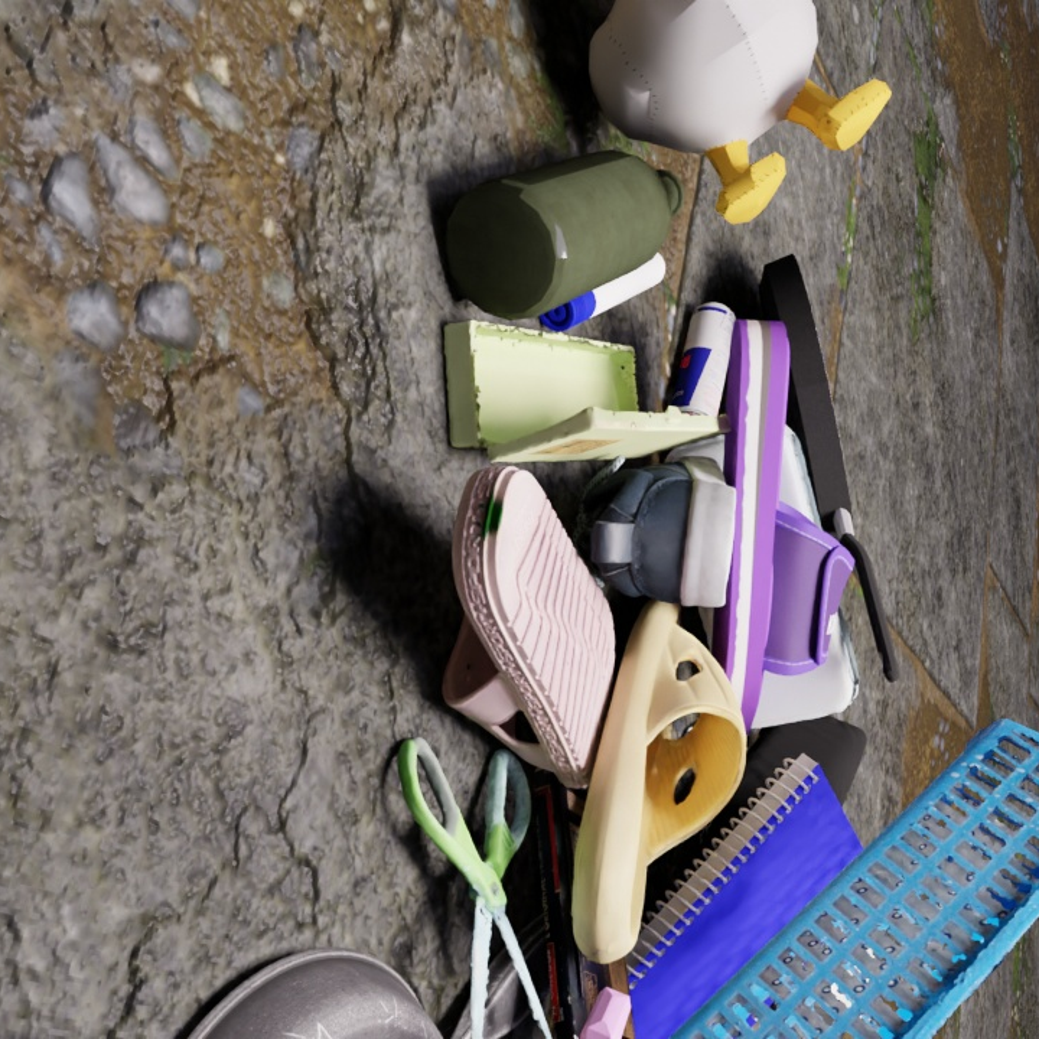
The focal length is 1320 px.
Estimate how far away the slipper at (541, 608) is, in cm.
66.9
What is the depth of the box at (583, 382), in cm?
74.4
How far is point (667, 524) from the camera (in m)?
0.734
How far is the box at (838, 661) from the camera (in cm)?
90.7
